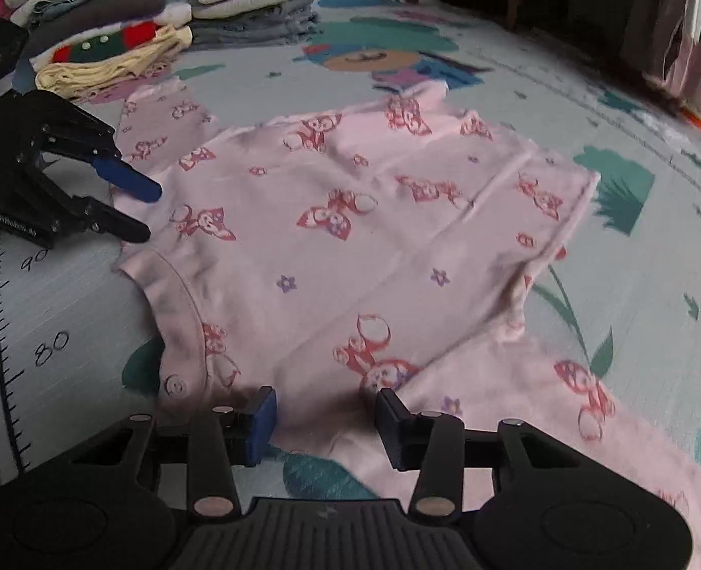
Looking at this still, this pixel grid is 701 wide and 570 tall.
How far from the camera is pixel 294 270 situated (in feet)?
0.689

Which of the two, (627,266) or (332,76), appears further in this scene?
(332,76)

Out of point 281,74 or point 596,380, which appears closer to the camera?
point 596,380

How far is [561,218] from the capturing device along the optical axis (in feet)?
0.855

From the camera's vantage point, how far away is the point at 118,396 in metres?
0.154

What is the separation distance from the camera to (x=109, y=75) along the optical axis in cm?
43.7

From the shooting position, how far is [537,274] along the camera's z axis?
220mm

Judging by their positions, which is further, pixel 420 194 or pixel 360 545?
pixel 420 194

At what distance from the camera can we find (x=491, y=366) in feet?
0.581

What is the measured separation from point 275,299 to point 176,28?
1.914 ft

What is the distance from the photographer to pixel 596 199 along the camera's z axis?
0.286m

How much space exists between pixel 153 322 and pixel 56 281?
0.322 feet

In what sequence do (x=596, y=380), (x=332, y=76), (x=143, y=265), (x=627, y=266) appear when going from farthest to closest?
(x=332, y=76) > (x=627, y=266) > (x=143, y=265) > (x=596, y=380)

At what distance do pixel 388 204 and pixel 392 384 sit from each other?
0.131 metres

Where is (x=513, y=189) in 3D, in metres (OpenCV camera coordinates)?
(0.133, -0.079, 0.279)

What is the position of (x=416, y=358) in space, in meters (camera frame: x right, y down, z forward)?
(0.032, 0.035, 0.179)

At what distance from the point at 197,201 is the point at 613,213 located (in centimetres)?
34.7

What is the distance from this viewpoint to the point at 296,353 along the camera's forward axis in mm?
175

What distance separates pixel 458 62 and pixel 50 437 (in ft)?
2.166

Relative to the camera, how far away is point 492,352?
182 millimetres

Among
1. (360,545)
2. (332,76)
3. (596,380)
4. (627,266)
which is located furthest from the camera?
(332,76)

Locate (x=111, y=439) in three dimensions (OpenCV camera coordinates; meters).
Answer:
(-0.054, 0.035, 0.068)

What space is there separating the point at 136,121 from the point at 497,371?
430 mm
